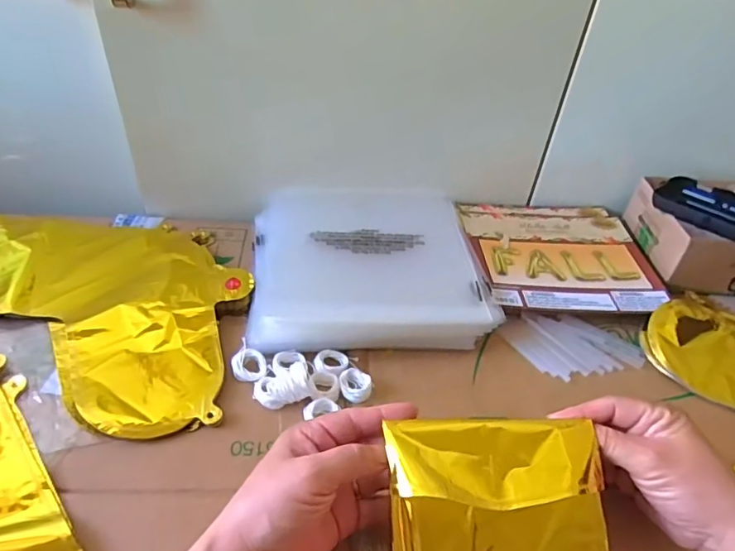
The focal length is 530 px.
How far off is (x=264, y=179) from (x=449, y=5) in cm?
33.3

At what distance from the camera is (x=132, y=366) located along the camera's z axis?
0.438 metres

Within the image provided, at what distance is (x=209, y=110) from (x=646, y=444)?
0.611 meters

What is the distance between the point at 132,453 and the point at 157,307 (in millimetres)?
142

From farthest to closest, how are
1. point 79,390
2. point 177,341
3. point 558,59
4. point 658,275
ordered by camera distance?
1. point 558,59
2. point 658,275
3. point 177,341
4. point 79,390

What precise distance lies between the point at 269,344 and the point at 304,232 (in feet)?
0.496

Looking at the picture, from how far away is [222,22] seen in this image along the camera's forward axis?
0.673m

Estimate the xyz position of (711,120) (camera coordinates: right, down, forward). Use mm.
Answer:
(453, -204, 699)

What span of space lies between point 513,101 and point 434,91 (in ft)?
0.356

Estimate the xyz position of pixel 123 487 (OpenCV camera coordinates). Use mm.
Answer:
(-169, 148, 369)

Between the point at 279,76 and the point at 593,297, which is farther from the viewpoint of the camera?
the point at 279,76

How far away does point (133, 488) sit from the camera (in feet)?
1.209

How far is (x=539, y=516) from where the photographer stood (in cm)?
33.6

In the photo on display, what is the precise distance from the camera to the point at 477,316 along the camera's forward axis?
0.481 meters

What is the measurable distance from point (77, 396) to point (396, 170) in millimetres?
503

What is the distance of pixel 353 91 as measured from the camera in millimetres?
740

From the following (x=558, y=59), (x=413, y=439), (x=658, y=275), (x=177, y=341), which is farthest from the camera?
(x=558, y=59)

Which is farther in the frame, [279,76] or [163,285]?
[279,76]

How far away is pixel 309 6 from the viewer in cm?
69.2

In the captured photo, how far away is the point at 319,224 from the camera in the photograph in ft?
1.891

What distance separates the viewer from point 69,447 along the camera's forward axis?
387 mm

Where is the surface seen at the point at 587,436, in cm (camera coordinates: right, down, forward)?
(14.5, 10.6, 35.1)
